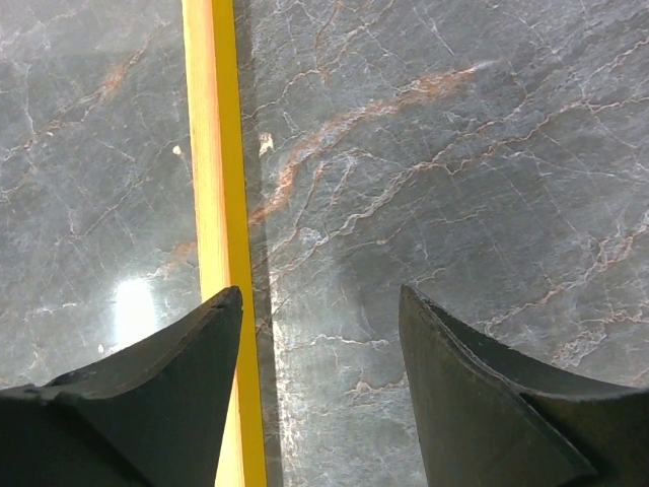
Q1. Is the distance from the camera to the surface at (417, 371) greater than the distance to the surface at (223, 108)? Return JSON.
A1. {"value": false}

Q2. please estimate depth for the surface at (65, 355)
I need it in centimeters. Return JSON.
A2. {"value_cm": 24.0}

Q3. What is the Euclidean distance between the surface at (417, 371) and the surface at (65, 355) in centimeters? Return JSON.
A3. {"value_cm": 20.9}

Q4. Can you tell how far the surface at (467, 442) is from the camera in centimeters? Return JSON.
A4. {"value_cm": 7.9}

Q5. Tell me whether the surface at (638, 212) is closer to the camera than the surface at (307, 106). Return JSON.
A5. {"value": true}

